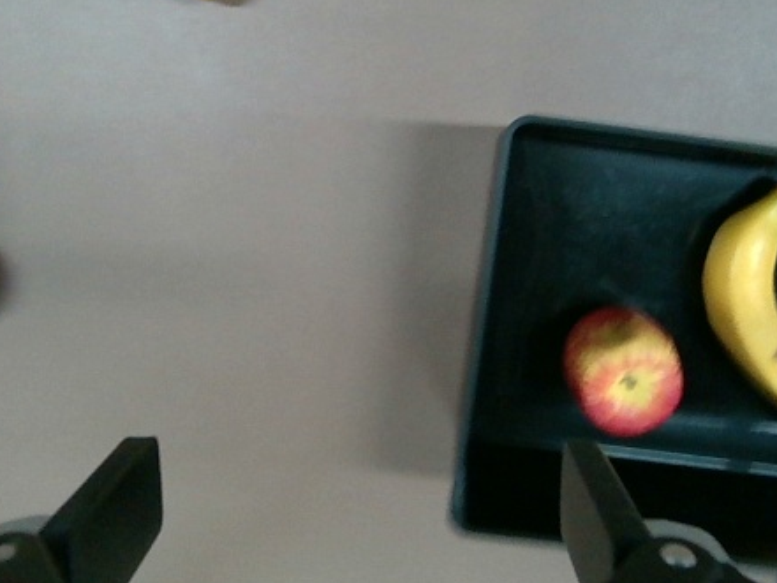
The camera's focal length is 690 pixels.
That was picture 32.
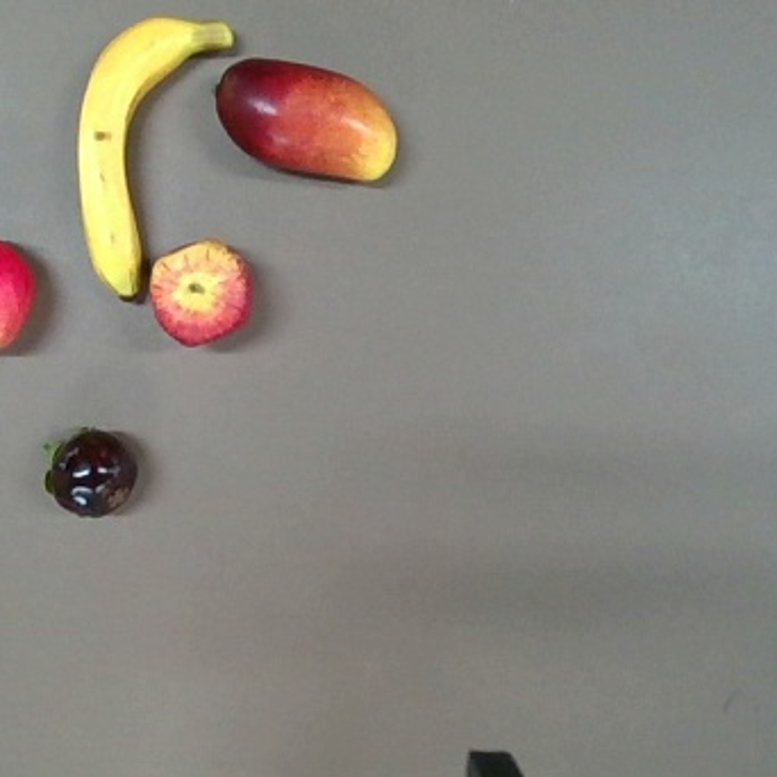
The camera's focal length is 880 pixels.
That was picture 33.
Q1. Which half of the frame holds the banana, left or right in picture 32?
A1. Right

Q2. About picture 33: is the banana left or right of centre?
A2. Left

